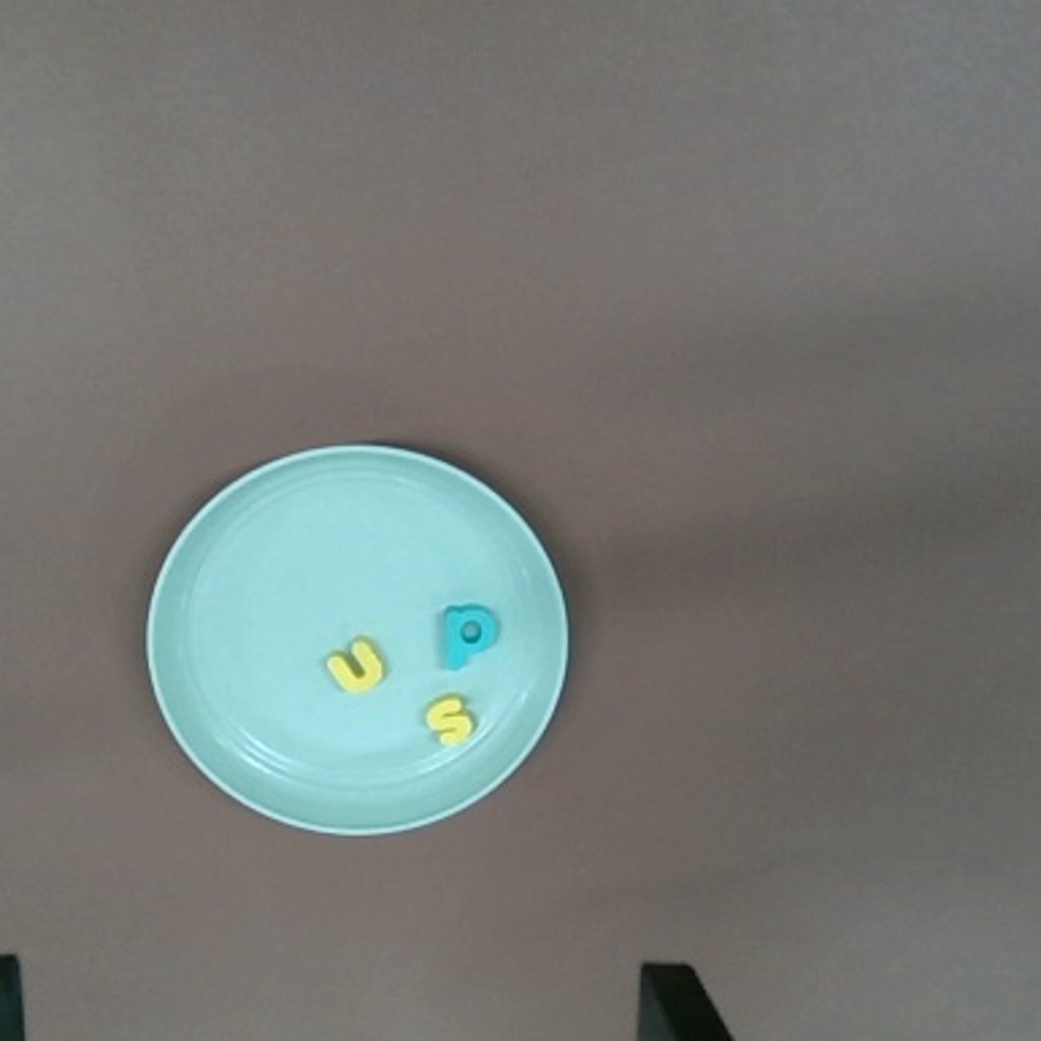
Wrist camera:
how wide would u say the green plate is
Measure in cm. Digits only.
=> 19.8
